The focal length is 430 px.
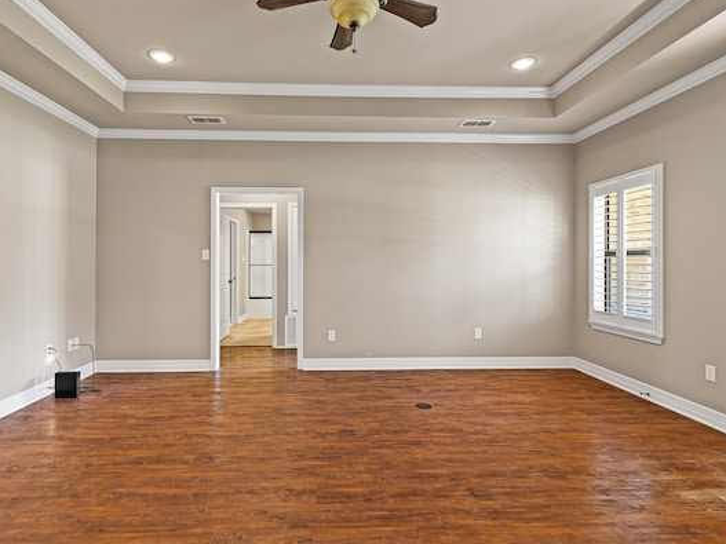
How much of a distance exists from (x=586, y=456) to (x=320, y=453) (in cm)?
172

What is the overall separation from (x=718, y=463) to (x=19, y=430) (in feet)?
15.6

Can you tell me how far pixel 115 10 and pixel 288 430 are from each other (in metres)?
3.21

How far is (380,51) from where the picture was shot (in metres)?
3.51

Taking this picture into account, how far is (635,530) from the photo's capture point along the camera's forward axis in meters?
2.08

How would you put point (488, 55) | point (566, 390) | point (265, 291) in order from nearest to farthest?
point (488, 55) → point (566, 390) → point (265, 291)

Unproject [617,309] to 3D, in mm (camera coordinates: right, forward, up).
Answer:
(2540, 4419, -369)

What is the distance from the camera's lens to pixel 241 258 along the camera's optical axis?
8.64 m

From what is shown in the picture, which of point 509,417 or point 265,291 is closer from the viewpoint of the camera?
point 509,417

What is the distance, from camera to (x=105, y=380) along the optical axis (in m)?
4.34

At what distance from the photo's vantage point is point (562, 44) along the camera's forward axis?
3.47 meters

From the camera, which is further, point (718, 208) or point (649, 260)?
point (649, 260)

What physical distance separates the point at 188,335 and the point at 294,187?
206 cm

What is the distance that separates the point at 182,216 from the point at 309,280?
1.60 meters

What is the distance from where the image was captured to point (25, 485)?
91.1 inches

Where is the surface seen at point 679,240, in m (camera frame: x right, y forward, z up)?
(2.62, 3.68, 0.27)

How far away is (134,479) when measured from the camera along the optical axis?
7.89 ft

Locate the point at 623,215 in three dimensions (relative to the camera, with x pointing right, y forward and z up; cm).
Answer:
(254, 432, 56)

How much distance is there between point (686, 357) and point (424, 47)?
3.32 meters

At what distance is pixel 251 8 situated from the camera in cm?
288

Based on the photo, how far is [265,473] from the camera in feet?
8.29

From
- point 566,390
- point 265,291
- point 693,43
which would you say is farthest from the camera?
point 265,291

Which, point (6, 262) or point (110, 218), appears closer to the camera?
point (6, 262)
